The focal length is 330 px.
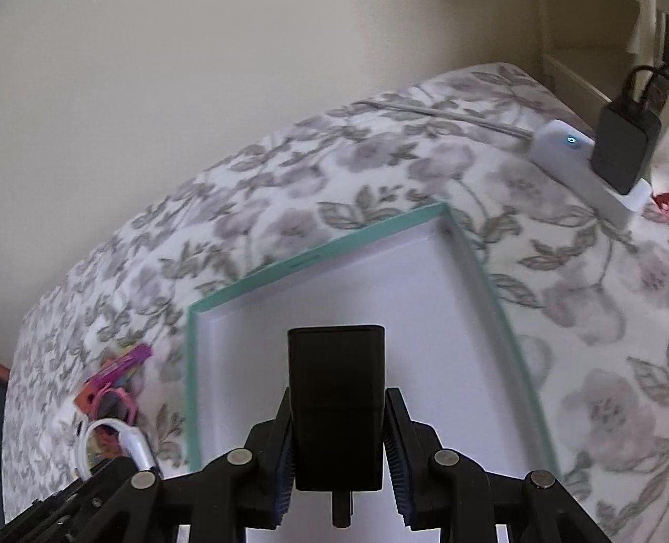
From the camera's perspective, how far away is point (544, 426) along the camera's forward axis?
131 millimetres

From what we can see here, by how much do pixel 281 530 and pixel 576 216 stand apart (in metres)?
0.332

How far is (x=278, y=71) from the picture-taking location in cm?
37.3

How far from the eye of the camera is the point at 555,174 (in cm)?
23.4

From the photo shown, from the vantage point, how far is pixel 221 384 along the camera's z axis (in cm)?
24.9

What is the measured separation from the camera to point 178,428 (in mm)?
245

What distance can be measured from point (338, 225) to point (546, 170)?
20.3 centimetres

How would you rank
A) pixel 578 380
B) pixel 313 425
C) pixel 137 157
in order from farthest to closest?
pixel 137 157 > pixel 578 380 > pixel 313 425

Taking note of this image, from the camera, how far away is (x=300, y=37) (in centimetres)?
34.1

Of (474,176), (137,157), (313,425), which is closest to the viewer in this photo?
(313,425)

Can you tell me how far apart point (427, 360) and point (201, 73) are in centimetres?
43.5

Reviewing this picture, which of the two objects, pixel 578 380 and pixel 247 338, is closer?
pixel 578 380

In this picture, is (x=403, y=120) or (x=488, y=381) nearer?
(x=488, y=381)

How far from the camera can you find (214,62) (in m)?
0.347

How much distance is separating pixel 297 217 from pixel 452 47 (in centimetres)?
34.1

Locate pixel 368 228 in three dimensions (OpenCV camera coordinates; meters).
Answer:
(0.025, -0.032, 0.238)

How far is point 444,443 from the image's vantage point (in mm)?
168

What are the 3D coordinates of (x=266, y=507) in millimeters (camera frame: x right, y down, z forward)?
(-16, 52, 58)

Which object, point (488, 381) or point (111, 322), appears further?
point (111, 322)

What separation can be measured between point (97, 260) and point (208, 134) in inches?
12.49

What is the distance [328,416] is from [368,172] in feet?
0.884

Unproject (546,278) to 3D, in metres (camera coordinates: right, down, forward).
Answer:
(0.153, 0.000, 0.199)

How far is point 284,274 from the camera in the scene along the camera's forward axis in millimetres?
260
